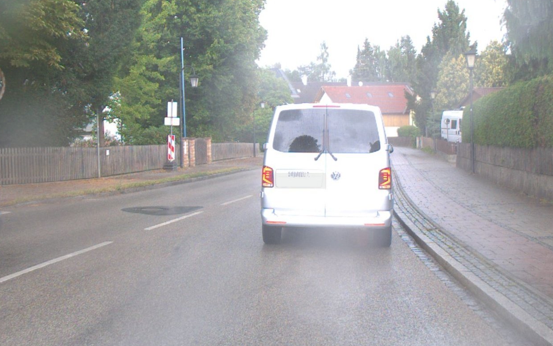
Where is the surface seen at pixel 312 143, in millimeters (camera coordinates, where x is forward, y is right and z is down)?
(9552, 475, -370)

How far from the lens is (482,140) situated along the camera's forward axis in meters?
23.7

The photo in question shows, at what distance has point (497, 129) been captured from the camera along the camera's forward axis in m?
20.5

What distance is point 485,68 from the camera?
51.5 metres

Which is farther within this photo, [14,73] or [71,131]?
[71,131]

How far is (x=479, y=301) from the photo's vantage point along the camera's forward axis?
6.76 m

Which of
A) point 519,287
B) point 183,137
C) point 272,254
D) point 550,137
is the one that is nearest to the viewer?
point 519,287

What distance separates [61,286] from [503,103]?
580 inches

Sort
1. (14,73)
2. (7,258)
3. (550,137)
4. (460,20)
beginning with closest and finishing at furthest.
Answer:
(7,258), (550,137), (14,73), (460,20)

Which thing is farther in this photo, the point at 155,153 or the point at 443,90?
the point at 443,90

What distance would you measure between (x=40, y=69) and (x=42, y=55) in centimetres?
163

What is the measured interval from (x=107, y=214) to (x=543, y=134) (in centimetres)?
923

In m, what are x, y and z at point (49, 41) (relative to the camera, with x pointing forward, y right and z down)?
(19.77, -6.32, -3.49)

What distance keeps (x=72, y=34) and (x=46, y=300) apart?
44.8 feet

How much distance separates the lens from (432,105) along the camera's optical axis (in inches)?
2197

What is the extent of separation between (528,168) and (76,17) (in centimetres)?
1271

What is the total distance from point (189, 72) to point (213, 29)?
2.64 metres

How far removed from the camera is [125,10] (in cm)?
2185

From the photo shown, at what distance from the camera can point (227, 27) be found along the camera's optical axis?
4065cm

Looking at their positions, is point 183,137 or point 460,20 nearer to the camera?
point 183,137

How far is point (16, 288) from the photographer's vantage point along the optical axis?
24.1ft

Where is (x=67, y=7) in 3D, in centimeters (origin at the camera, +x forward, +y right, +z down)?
(1829, -540, -406)

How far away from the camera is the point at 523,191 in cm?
1714
